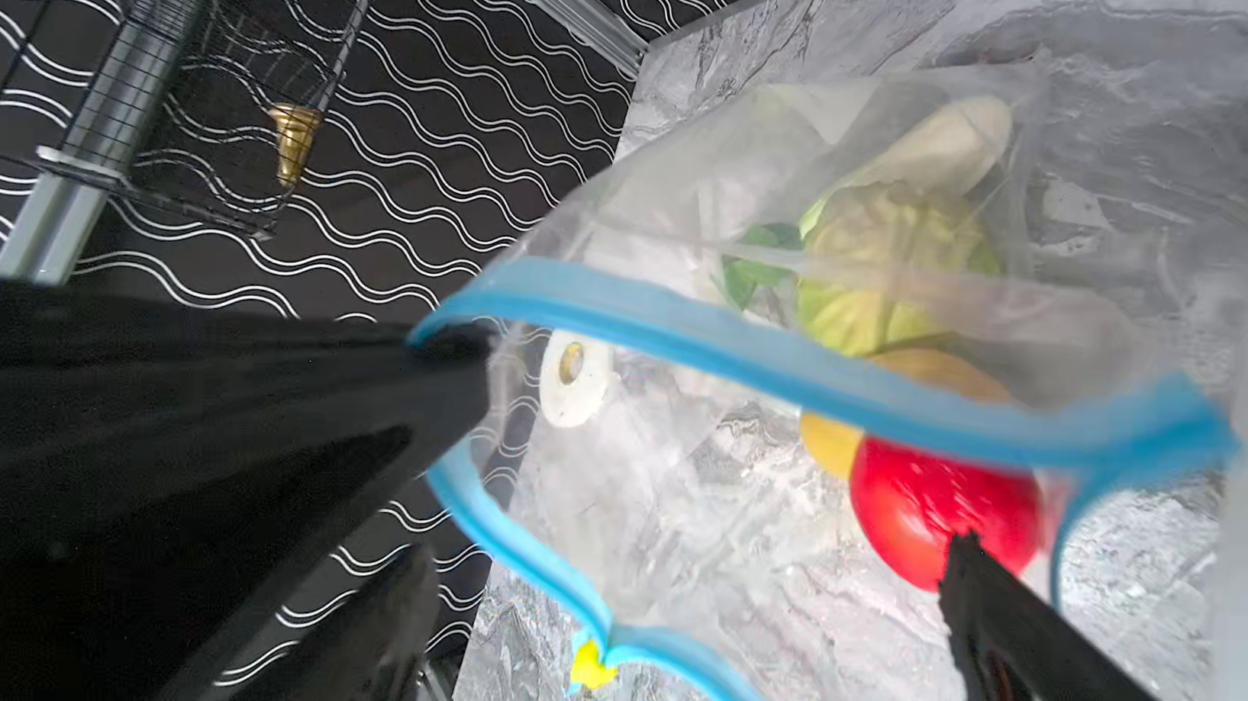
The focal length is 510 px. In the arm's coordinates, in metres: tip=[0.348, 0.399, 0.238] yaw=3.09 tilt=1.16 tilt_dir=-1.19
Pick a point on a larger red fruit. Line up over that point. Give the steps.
Larger red fruit: at (917, 496)
Where the gripper would land: (928, 573)
Error right in the picture ~ 0.005 m (as if seen from straight overhead; perspective puts the point's pixel left of the landing spot)
Error up in the picture ~ 0.020 m
Picture right, in the arm's axes = (cos(yaw), sin(yaw)) = (cos(3.09), sin(3.09)) = (-0.999, 0.052)
Picture up, in the arm's axes = (-sin(yaw), cos(yaw)) = (-0.052, -0.999)
Move = error right * picture right + error up * picture up = 0.005 * (-0.999, 0.052) + 0.020 * (-0.052, -0.999) = (-0.006, -0.020) m
New position = tip + move = (0.348, 0.399) + (-0.006, -0.020) = (0.342, 0.379) m
Distance to move = sqrt((-0.006)**2 + (-0.020)**2) = 0.021 m
Lined up already (within 0.02 m)? 0.021 >= 0.02, so no
